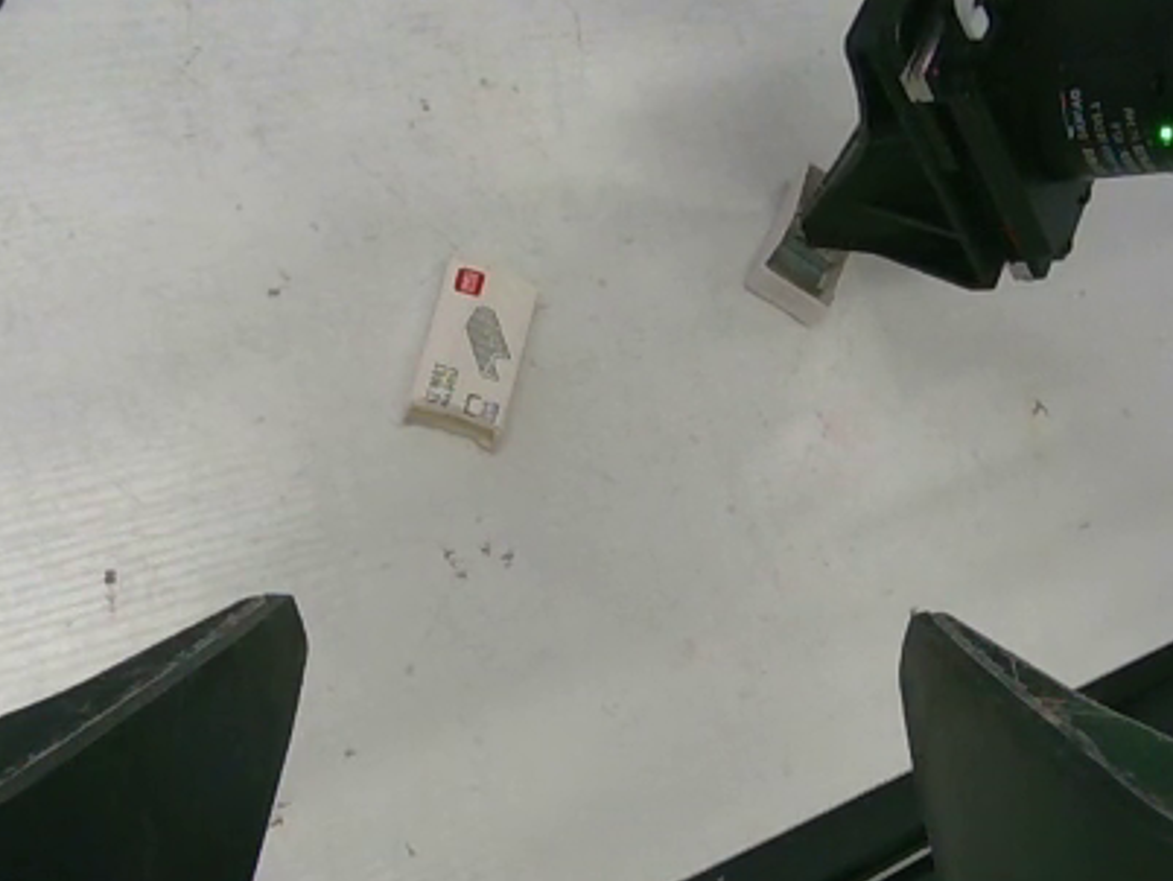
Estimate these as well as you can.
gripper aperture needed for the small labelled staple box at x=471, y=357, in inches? 1.1in.
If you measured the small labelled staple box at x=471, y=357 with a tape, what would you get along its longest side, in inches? 2.1in.
